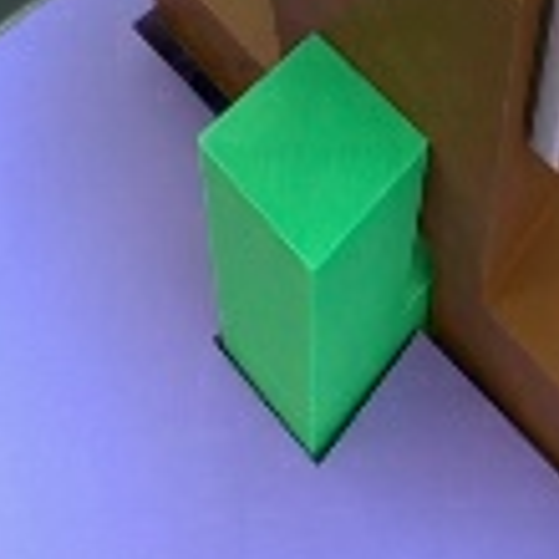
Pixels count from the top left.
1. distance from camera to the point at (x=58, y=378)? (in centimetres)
18.6 centimetres
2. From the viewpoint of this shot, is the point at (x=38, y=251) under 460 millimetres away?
yes
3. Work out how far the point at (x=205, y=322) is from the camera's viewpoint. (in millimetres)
191 millimetres
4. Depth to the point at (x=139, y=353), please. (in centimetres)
18.8 centimetres
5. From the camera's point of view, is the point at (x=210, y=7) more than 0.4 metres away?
no
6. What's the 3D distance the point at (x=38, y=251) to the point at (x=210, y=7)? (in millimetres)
61 millimetres
